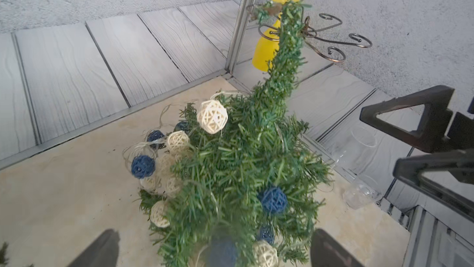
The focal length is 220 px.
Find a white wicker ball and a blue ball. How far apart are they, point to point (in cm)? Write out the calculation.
White wicker ball: at (211, 114), depth ≈ 20.2 cm
Blue ball: at (272, 197), depth ≈ 20.7 cm
Difference in the image plane ≈ 9.3 cm
Depth difference = 20.7 - 20.2 = 0.5 cm
Total distance = √(difference in the image plane² + depth difference²) = √(9.3² + 0.5²) = 9.3 cm
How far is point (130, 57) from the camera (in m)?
0.583
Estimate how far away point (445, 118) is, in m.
0.218
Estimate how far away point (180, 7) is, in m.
0.609
